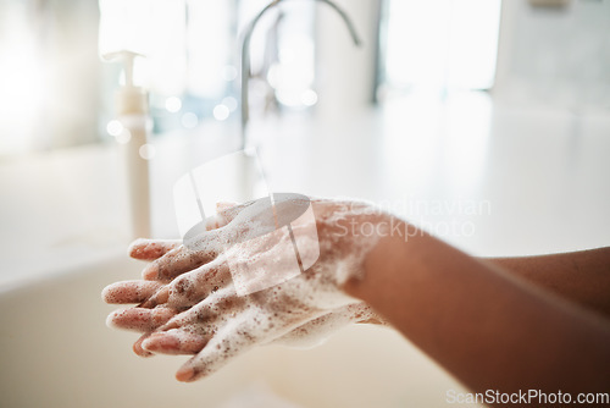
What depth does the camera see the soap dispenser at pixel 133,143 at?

26.2 inches

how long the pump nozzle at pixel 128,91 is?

2.5 inches

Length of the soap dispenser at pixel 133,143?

7.5 inches

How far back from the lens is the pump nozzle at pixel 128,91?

25.2 inches

